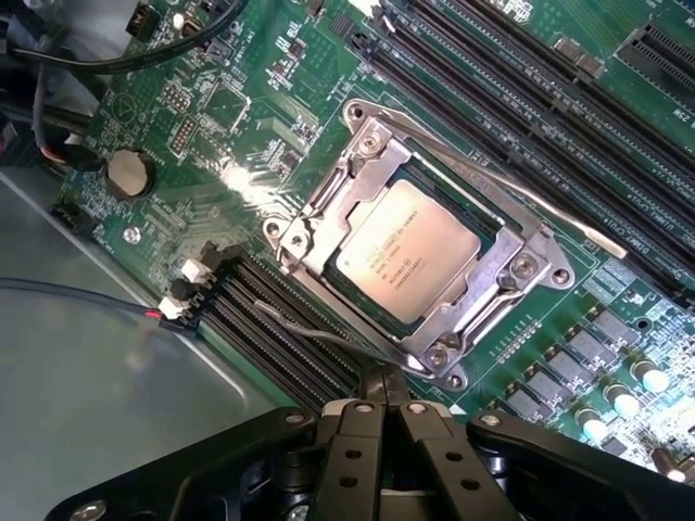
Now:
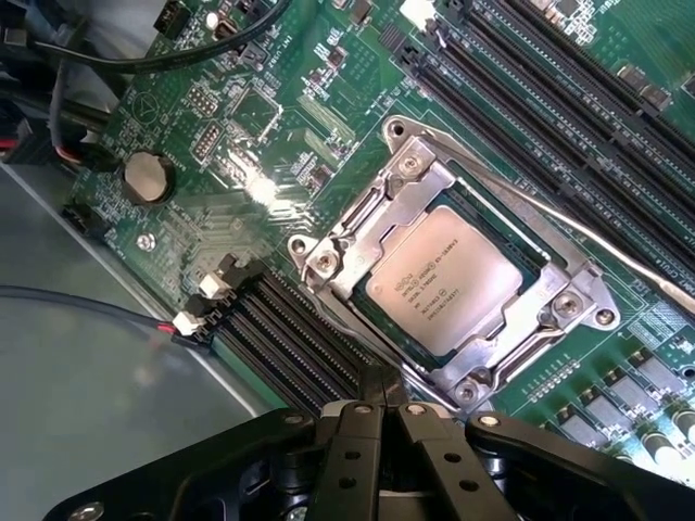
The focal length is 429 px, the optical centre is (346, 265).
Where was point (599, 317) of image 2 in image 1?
[556, 277]
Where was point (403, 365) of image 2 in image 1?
[376, 335]
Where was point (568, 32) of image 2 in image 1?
[506, 10]
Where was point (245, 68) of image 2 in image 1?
[214, 65]
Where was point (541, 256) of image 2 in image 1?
[496, 222]
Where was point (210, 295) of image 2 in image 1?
[191, 279]
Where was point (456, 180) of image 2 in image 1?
[412, 155]
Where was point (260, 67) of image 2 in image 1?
[227, 63]
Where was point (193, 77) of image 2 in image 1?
[166, 76]
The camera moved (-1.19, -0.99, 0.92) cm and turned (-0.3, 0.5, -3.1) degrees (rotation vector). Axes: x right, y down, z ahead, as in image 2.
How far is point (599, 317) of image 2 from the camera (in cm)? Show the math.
In image 1: (556, 277)
Lens distortion: small
Corrected for the turn = (556, 277) rotated by (0.3, -0.5, 3.1) degrees = (550, 286)
Parallax in x = 550 − 599 = -49 px
Pixels from centre = 550 − 346 = 204 px
Depth = (focal length × move right − pixels from centre × move ahead) / parallax = (429 × (-1.19) − 204 × 0.92) / (-49) = (-510.51 − 187.68) / (-49) = -698.19 / (-49) = 14.2 cm
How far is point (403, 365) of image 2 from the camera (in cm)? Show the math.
In image 1: (376, 335)
Lens distortion: small
Corrected for the turn = (376, 335) rotated by (0.3, -0.5, 3.1) degrees = (368, 334)
Parallax in x = 368 − 403 = -35 px
Pixels from centre = 368 − 346 = 22 px
Depth = (focal length × move right − pixels from centre × move ahead) / parallax = (429 × (-1.19) − 22 × 0.92) / (-35) = (-510.51 − 20.24) / (-35) = -530.75 / (-35) = 15.2 cm
